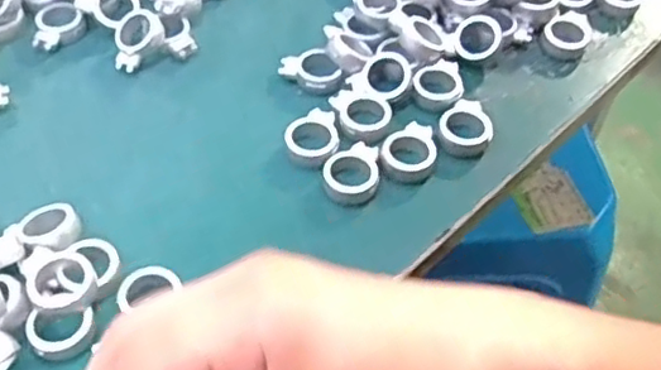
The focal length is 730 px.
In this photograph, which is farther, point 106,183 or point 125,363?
point 106,183

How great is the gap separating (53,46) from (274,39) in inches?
4.75

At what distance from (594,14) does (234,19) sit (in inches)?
8.29

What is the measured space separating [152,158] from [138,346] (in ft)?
0.61

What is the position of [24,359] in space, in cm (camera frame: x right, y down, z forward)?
(-11.9, 6.8, 28.4)

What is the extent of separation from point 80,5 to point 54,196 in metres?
0.12

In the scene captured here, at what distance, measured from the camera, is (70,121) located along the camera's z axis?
0.38 meters

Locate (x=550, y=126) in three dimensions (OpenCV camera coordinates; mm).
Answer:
(115, -30, 382)

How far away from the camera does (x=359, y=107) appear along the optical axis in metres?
0.37

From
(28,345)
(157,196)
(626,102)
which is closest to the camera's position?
(28,345)

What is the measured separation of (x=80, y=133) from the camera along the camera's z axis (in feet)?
1.21

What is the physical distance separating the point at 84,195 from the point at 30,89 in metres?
0.08

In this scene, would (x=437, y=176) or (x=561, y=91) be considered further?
(x=561, y=91)

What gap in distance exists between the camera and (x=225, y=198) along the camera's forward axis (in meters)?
0.35

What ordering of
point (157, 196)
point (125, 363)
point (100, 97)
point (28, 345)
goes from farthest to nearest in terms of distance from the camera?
point (100, 97), point (157, 196), point (28, 345), point (125, 363)

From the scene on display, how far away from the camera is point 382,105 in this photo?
36.9cm

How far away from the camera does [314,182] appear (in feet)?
1.15

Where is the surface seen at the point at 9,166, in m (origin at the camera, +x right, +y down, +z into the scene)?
(-0.155, -0.009, 0.353)

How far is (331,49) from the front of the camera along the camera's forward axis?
38.5 cm

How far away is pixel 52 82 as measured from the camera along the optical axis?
0.39 meters

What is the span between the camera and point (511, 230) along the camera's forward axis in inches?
24.90

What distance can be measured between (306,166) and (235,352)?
175 millimetres

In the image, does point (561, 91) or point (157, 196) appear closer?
point (157, 196)
